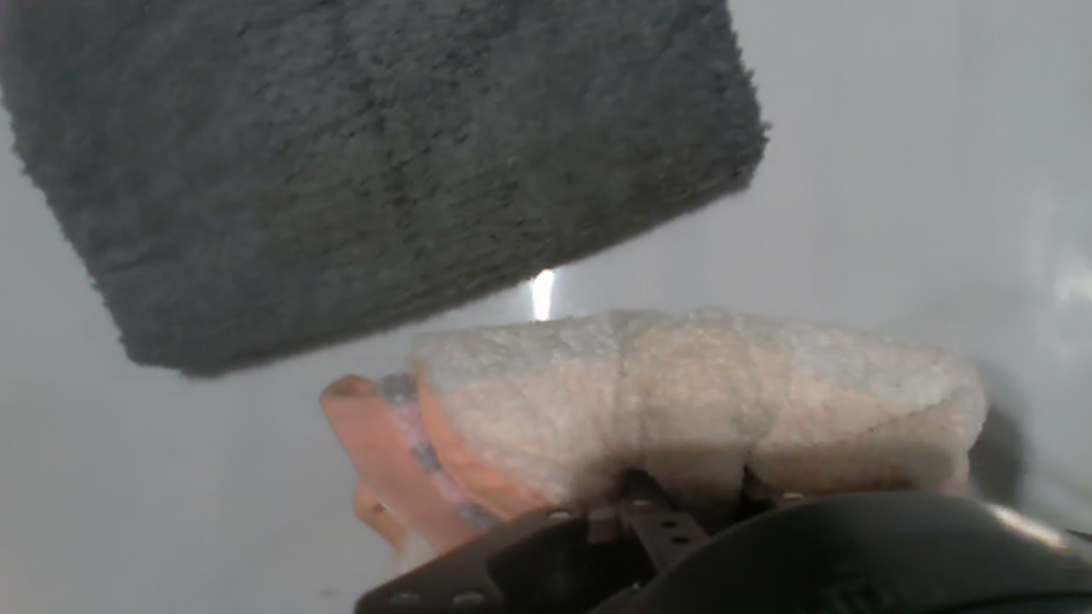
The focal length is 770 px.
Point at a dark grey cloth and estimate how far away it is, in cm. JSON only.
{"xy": [319, 162], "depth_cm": 21.1}
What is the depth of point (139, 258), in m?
0.207
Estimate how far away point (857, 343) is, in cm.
15.9
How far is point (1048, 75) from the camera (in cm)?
24.7
